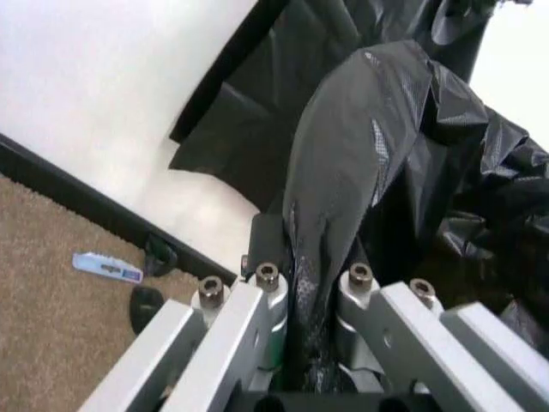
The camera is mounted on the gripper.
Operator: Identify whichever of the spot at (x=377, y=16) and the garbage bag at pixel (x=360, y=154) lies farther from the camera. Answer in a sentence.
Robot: Comparing how far the spot at (x=377, y=16) and the garbage bag at pixel (x=360, y=154) are from the camera, the farther is the spot at (x=377, y=16).
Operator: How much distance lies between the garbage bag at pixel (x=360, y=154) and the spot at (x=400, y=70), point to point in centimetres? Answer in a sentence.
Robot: Taking depth into account, the garbage bag at pixel (x=360, y=154) and the spot at (x=400, y=70) are 4.3 centimeters apart.
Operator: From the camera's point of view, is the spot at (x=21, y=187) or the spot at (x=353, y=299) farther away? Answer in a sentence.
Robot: Seen from the camera, of the spot at (x=353, y=299) and the spot at (x=21, y=187) the further one is the spot at (x=21, y=187).
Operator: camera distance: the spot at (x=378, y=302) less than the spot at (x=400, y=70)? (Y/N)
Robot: Y
